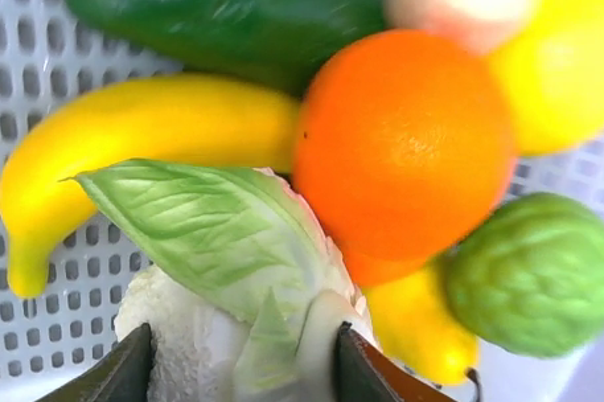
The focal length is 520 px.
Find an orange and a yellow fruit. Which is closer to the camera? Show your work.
Orange: at (405, 146), depth ≈ 15.2 cm
Yellow fruit: at (575, 70), depth ≈ 18.8 cm
Depths: 15.2 < 18.8
Closer: orange
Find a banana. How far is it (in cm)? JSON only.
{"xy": [198, 119], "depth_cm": 18.4}
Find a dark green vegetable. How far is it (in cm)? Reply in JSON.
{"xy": [263, 20], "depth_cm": 17.6}
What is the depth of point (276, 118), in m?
0.198
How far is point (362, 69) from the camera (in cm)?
15.5
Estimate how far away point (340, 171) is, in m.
0.159
